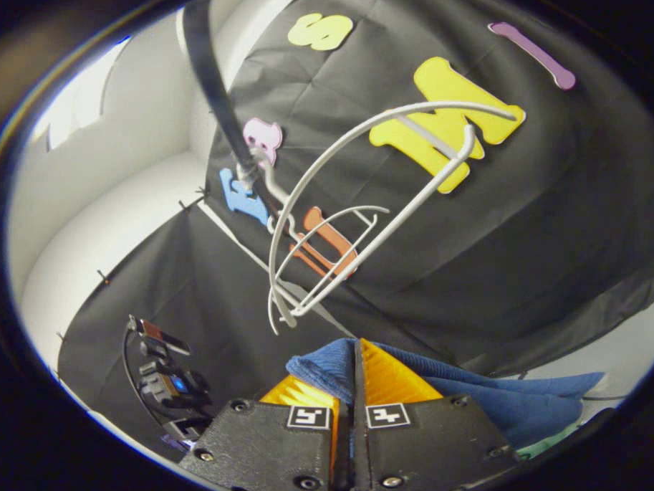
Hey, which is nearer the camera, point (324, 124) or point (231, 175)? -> Point (324, 124)
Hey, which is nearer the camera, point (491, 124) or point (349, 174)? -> Point (491, 124)
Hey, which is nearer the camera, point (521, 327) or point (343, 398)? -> Point (343, 398)
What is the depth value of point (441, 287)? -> 646 mm
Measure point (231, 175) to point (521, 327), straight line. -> 1356 mm
